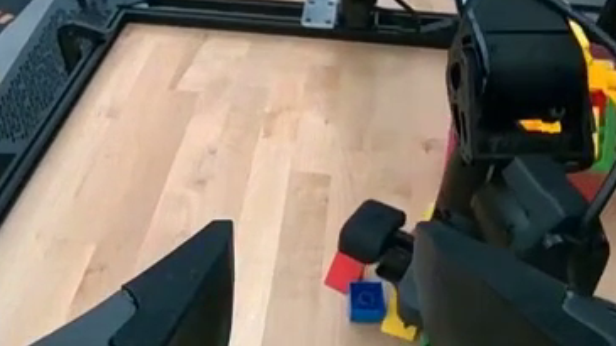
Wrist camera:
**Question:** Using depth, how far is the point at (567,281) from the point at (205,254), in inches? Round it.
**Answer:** 11 inches

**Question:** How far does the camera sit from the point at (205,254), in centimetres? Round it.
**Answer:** 9 centimetres

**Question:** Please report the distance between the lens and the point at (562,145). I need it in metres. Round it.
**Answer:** 0.33 metres

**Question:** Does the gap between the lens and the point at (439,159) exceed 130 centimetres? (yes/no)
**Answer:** No

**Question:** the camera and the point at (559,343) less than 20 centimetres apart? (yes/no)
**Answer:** Yes

